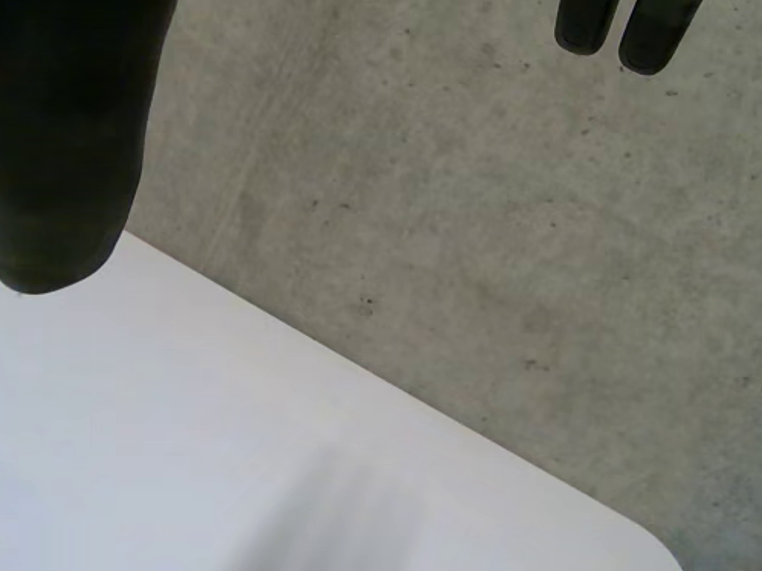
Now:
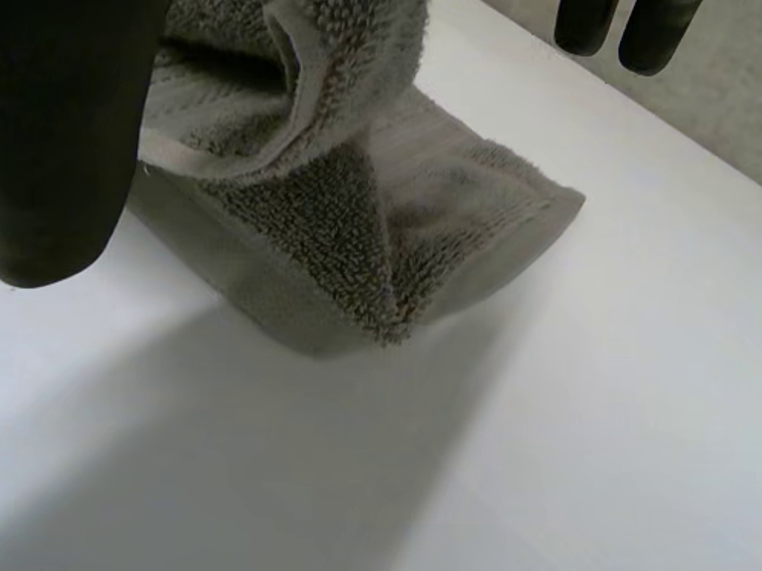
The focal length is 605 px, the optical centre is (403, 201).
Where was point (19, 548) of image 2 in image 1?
out of view
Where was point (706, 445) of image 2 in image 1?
out of view
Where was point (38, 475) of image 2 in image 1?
out of view
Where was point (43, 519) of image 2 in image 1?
out of view
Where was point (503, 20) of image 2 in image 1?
[229, 299]
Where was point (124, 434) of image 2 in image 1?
out of view
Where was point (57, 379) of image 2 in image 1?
out of view
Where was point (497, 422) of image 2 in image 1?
out of view
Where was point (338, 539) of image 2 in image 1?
out of view
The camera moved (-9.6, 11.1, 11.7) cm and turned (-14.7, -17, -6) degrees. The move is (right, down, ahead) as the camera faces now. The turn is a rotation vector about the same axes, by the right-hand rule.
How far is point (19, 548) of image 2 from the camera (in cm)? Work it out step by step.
Same point in image 1: out of view, so can't triangulate
Depth ≈ 21.4 cm
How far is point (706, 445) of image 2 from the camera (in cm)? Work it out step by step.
Same point in image 1: out of view, so can't triangulate
Depth ≈ 34.6 cm
